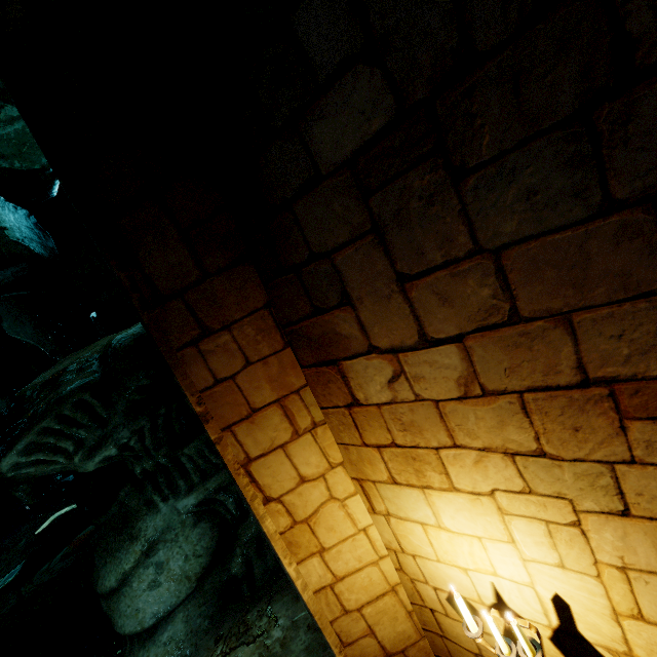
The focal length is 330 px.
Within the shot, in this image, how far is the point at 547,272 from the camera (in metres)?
1.28

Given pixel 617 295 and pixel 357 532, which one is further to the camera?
pixel 357 532

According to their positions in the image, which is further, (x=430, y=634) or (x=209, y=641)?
(x=209, y=641)

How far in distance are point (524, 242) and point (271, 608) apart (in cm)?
692

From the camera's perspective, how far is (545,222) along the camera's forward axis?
1211 mm

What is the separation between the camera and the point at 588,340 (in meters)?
1.29

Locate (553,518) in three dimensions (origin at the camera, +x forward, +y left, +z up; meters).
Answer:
(1.71, -1.18, -0.99)

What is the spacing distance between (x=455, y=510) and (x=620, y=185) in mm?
1938

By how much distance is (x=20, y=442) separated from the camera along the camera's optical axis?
4891 mm

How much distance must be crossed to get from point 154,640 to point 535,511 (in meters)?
7.17

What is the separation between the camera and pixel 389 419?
6.91 ft

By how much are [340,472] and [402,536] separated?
0.68 m

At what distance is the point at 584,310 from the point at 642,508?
0.96 metres

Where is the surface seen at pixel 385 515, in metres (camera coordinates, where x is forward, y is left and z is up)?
(2.58, -0.45, -1.47)

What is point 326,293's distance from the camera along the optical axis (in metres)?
1.97

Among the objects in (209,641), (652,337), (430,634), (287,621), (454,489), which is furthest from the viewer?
(209,641)

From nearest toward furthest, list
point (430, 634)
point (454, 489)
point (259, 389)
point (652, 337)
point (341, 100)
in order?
point (652, 337), point (341, 100), point (454, 489), point (259, 389), point (430, 634)

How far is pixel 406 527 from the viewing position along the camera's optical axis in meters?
2.48

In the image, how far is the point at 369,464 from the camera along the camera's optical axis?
7.95ft

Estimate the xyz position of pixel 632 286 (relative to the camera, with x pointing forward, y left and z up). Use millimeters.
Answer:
(1145, -1060, 145)

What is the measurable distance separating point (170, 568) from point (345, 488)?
17.2 feet

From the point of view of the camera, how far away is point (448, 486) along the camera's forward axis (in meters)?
2.05

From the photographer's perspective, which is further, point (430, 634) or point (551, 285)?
point (430, 634)
